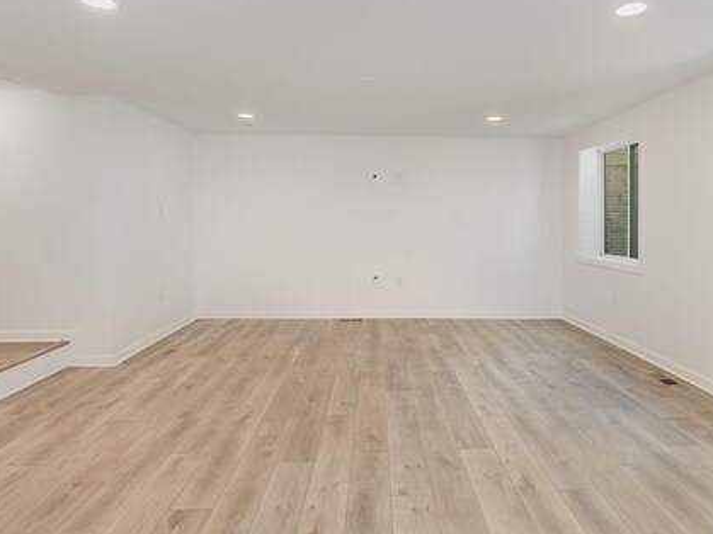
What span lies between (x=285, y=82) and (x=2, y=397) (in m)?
3.05

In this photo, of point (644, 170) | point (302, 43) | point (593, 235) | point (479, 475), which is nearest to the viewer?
point (479, 475)

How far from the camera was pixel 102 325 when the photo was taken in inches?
173

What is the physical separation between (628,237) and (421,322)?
2.56 metres

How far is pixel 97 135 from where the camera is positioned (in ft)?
13.9

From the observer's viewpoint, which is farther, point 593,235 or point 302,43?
point 593,235

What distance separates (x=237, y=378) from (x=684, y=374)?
3.53 metres

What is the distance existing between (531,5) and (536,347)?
333cm

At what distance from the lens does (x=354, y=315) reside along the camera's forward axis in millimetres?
6147

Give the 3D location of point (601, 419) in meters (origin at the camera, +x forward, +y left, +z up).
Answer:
(2.88, -1.55, -0.95)

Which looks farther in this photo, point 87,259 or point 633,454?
point 87,259

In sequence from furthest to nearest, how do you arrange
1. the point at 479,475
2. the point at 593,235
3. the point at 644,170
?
the point at 593,235 → the point at 644,170 → the point at 479,475

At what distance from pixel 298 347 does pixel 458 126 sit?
9.86ft

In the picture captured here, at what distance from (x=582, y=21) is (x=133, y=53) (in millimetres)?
2762

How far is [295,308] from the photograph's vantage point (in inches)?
243

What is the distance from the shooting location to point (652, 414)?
292 centimetres

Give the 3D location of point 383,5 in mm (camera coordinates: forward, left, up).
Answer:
(2231, -140, 1300)

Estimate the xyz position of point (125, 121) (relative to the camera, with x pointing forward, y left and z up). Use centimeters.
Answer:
(451, 213, 137)

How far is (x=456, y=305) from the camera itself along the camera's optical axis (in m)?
6.04

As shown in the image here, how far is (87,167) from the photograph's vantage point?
13.9 feet

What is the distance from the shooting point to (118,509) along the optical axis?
2.20m

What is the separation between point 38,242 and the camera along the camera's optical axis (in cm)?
442

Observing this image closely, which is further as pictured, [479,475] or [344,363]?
[344,363]
